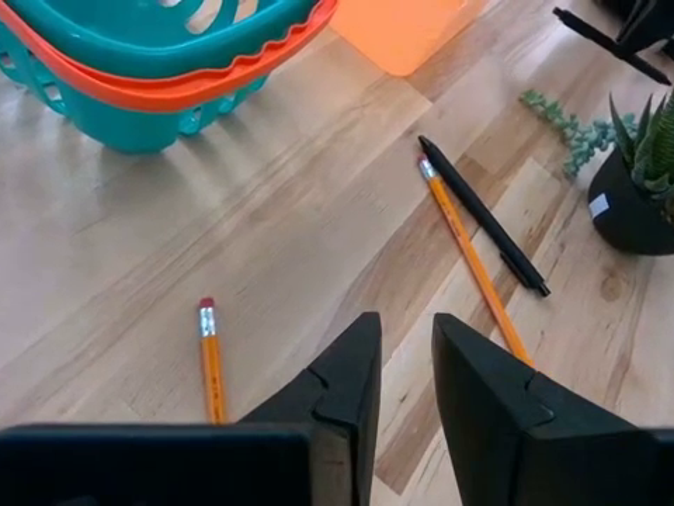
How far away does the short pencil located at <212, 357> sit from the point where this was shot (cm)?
22.8
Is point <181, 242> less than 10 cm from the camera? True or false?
false
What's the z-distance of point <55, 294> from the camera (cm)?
22.4
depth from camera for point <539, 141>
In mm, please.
394
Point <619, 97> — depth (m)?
0.473
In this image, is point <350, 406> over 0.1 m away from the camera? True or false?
false
